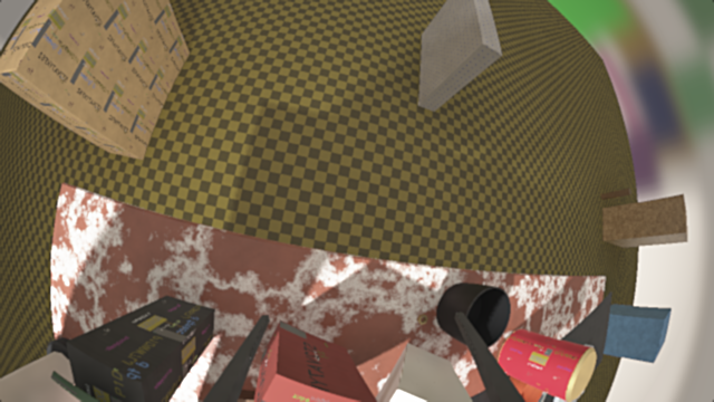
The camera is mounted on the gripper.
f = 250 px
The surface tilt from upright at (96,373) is 90 degrees.
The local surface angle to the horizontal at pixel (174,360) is 90 degrees.
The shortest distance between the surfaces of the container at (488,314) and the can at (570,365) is 7.1 cm.
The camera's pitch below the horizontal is 73 degrees.
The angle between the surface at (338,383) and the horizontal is 90 degrees.
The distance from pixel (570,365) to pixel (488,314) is 11.8 cm.
